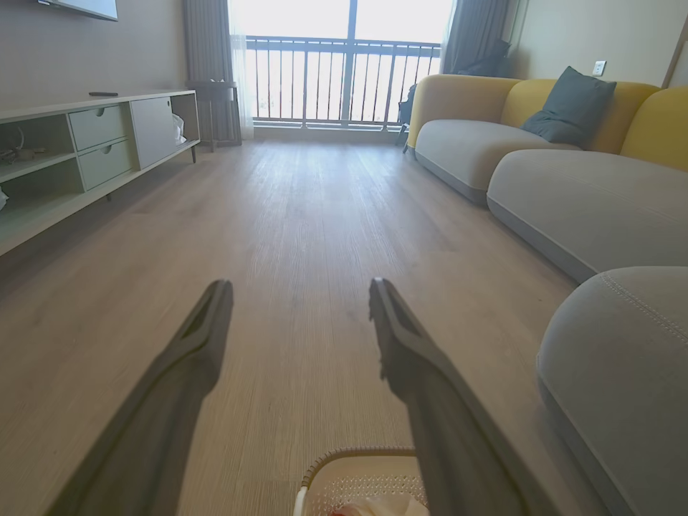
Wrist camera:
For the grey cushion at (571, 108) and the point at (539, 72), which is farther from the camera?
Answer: The point at (539, 72), by depth.
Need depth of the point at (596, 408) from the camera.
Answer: About 1.8 feet from the camera.
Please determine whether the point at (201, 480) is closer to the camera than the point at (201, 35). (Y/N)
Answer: Y.
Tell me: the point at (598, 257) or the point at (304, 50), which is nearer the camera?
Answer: The point at (598, 257) is the nearer one.
